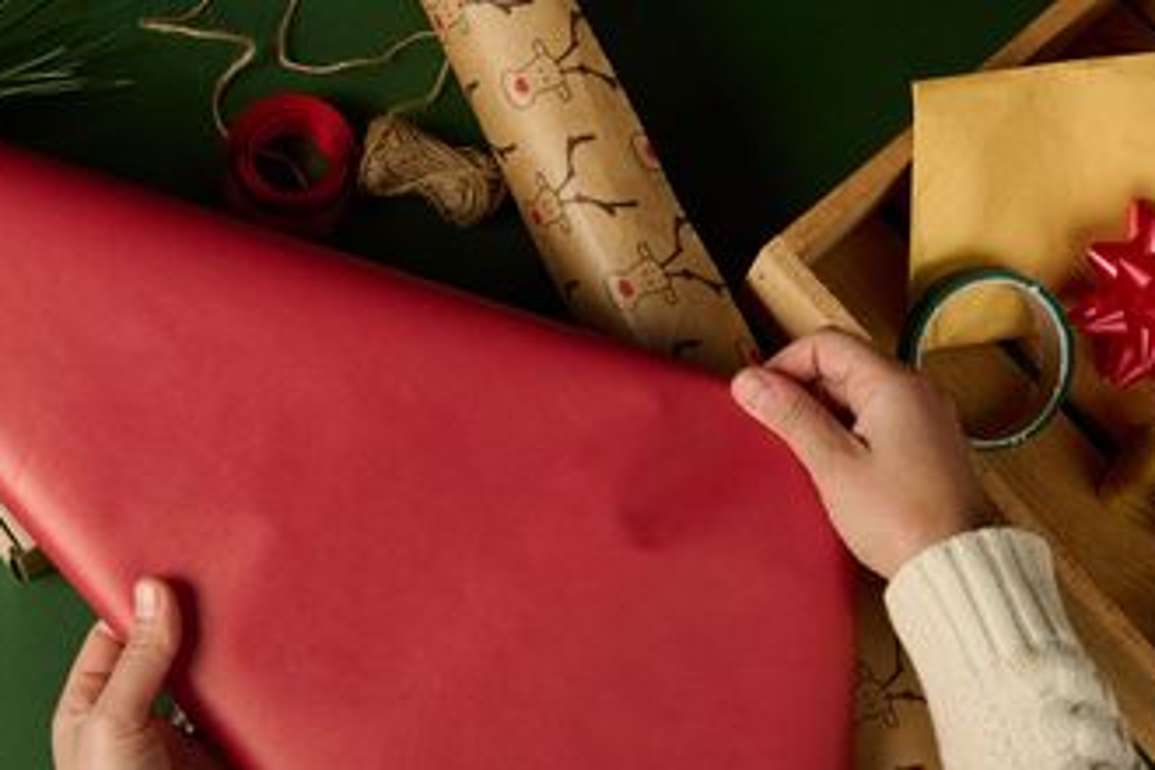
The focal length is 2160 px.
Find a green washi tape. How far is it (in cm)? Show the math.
Position in the image: (1044, 316)
Endpoints: (939, 281), (1062, 404)
Span in the image = sqrt((1062 - 939)**2 + (404 - 281)**2) = 174 px
Real span ~ 8.6 cm
Depth = focal length * real span / span in the image = 2160 * 8.6 / 174 = 106.8 cm
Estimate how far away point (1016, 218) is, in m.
1.09
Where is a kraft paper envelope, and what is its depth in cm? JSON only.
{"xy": [1097, 162], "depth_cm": 110.1}
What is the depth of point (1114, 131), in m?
1.10
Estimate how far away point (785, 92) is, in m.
1.20
